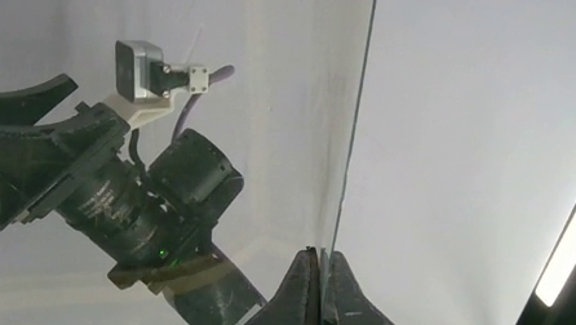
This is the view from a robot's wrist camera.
is the spot at (288, 76) closer than 50cm to the camera
Write 1 for yes and 0 for no.
0
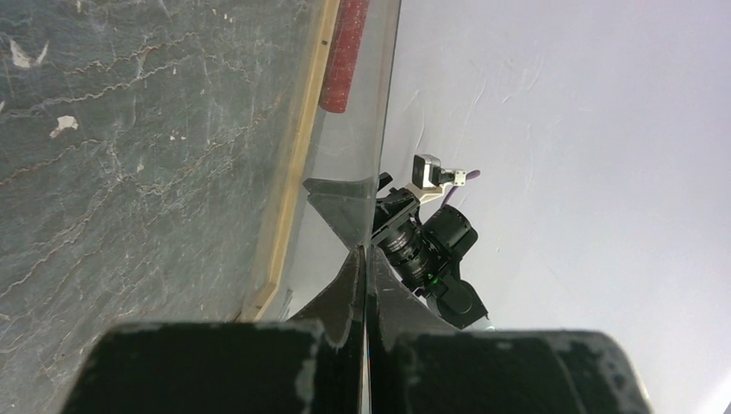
is the spot at (405, 147) closer than 80cm to the camera
Write 1 for yes and 0 for no.
1
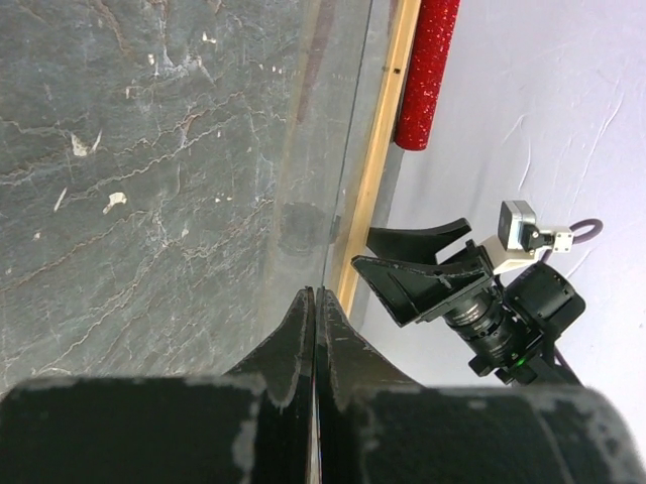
is the spot at (513, 38) closer than 100cm to the camera
Write 1 for yes and 0 for no.
1
